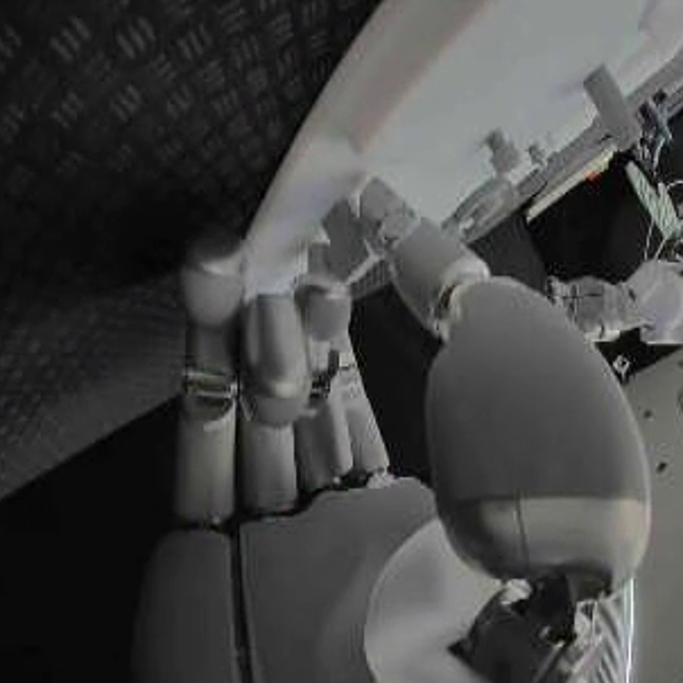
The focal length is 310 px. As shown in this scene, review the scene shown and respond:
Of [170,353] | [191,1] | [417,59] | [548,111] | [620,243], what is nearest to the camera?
[191,1]

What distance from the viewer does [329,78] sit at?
0.231 feet

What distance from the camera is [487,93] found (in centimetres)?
7.9

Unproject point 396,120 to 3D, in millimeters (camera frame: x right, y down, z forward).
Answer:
(14, -48, 73)

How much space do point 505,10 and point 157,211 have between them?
101mm

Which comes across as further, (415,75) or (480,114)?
(480,114)

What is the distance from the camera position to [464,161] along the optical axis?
126 millimetres

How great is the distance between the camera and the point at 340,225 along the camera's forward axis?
12.0cm

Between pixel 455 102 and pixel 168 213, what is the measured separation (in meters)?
0.091

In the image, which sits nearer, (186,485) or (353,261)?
(186,485)

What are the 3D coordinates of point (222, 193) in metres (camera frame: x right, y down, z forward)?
(-0.038, -0.036, 0.088)

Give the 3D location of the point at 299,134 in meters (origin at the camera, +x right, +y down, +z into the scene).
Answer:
(-0.013, -0.047, 0.079)

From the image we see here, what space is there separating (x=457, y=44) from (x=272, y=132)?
0.053 metres

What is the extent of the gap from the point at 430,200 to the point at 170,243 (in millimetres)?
153

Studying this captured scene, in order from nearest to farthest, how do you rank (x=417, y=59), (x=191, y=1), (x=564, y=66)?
1. (x=191, y=1)
2. (x=417, y=59)
3. (x=564, y=66)

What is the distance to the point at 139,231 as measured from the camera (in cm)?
7.9

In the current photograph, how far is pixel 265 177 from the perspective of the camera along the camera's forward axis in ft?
0.309

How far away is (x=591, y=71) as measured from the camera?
0.091 m

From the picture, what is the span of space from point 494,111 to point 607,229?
2900mm

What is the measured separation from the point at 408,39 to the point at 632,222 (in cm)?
303.2

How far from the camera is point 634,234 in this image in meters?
1.730

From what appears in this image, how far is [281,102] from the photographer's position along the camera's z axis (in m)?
0.070

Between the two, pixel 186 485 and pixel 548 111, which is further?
pixel 548 111
